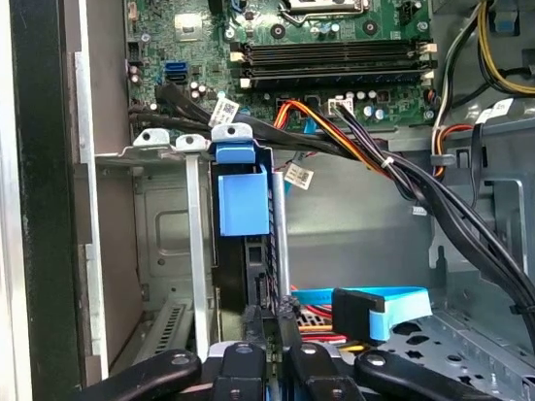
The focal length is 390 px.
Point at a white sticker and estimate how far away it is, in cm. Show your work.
Position in the image: (300, 177)
Edges: (287, 171), (310, 181)
Size in pixels = sqrt((310 - 287)^2 + (181 - 171)^2) = 25 px
True size ≈ 1.8 cm
Distance from the camera = focal length * true size / size in pixels = 390 * 1.8 / 25 = 28.1 cm
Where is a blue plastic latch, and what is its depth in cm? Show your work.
Position in the image: (242, 192)
Edges: (243, 173), (245, 235)
Size in pixels = sqrt((245 - 243)^2 + (235 - 173)^2) = 62 px
True size ≈ 2.6 cm
Distance from the camera = focal length * true size / size in pixels = 390 * 2.6 / 62 = 16.4 cm
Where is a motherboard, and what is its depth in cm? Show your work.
Position in the image: (259, 21)
Edges: (126, 31), (429, 31)
Size in pixels = 429 - 126 = 303 px
True size ≈ 24.3 cm
Distance from the camera = focal length * true size / size in pixels = 390 * 24.3 / 303 = 31.3 cm
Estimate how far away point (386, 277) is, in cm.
32.5
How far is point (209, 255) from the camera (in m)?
0.167
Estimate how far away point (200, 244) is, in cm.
16.6
